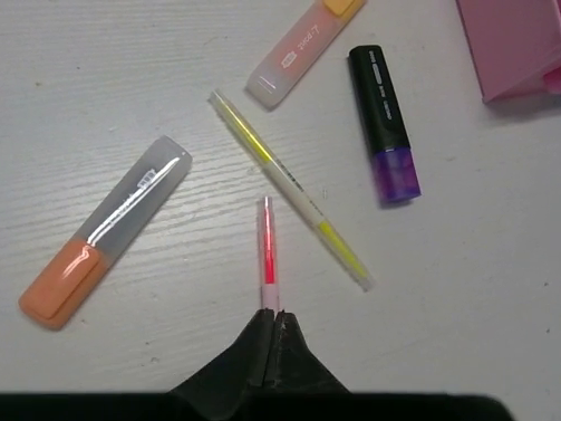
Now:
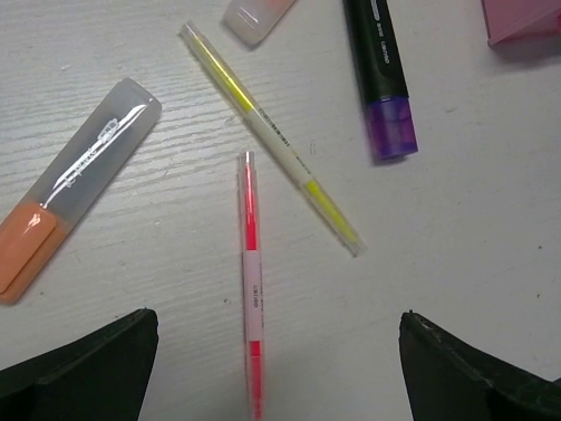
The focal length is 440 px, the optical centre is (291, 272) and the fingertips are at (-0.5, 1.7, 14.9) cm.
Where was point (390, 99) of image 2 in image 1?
[394, 150]
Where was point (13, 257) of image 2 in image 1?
[62, 287]
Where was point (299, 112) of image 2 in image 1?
[312, 162]
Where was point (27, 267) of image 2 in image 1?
[72, 296]
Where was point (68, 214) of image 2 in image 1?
[109, 251]
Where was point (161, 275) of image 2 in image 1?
[188, 306]
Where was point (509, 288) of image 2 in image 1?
[517, 323]
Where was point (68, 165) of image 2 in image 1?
[112, 209]
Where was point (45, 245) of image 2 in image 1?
[88, 277]
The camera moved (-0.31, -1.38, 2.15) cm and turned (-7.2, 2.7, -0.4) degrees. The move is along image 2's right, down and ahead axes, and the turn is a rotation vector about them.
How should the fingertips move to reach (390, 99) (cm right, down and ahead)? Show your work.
In image 1: (394, 150)
Lens distortion: small, but the shift is too small to rely on once the turn is undone
Depth ≈ 24.8 cm
Right of the camera = (x - centre x) * depth / focal length = (390 - 291) * 24.8 / 440 = 5.6 cm
Down from the camera = (y - centre y) * depth / focal length = (99 - 272) * 24.8 / 440 = -9.8 cm
Offset = (right, down, depth) - fingertips = (5.6, -9.8, 24.8) - (-0.5, 1.7, 14.9) = (6.1, -11.5, 9.9) cm
Between the fingers? no
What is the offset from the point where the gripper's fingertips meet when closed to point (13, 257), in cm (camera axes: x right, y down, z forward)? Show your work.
In image 1: (62, 287)
Lens distortion: small
Without the rotation = (62, 287) rotated by (7.2, -2.7, 0.4) degrees = (34, 230)
Shift in y = 230 - 257 = -27 px
Pixels from centre = 230 - 272 = -42 px
Depth = (focal length * move down - pixels from centre * move ahead) / shift = (440 * (-1.38) - (-42) * 2.15) / (-27) = (-607.2 - (-90.3)) / (-27) = -516.9 / (-27) = 19.1 cm
Right of the camera = (x - centre x) * depth / focal length = (13 - 291) * 19.1 / 440 = -12.1 cm
Down from the camera = (y - centre y) * depth / focal length = (257 - 272) * 19.1 / 440 = -0.7 cm
Offset = (right, down, depth) - fingertips = (-12.1, -0.7, 19.1) - (-0.5, 1.7, 14.9) = (-11.6, -2.4, 4.2) cm
Between the fingers? no
